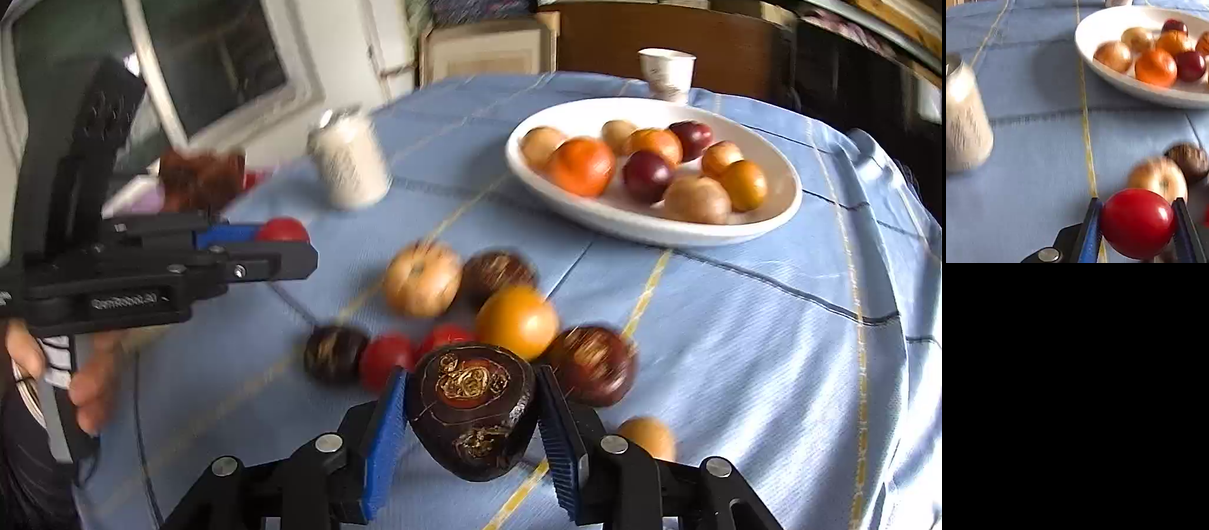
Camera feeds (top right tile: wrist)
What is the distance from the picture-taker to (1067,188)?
210mm

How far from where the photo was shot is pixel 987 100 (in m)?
0.29

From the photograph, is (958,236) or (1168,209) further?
(958,236)

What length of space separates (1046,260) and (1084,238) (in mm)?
18

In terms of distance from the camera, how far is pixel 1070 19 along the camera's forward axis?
0.45 m

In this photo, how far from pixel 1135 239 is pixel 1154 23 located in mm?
392

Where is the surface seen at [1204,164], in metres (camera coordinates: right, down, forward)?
(0.103, 0.027, 0.194)

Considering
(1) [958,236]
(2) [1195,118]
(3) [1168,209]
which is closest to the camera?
(3) [1168,209]

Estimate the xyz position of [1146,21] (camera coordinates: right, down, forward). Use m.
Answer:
(0.107, -0.184, 0.399)

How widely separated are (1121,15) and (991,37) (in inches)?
8.57

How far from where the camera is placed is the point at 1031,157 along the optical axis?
0.23 m

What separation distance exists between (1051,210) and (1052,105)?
121 mm

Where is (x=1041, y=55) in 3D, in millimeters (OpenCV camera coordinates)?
(-53, -105, 356)

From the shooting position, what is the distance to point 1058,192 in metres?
0.21

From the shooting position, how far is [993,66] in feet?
1.12

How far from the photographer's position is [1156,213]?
0.10m

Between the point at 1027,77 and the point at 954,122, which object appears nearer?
the point at 954,122

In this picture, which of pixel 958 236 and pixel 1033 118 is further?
pixel 1033 118

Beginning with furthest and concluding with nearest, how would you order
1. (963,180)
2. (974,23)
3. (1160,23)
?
(974,23), (1160,23), (963,180)

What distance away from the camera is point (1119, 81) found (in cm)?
25.3

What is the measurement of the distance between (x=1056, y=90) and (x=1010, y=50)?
0.13 metres

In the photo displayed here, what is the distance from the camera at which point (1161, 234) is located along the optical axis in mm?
95

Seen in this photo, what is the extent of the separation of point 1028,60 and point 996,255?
10.11 inches
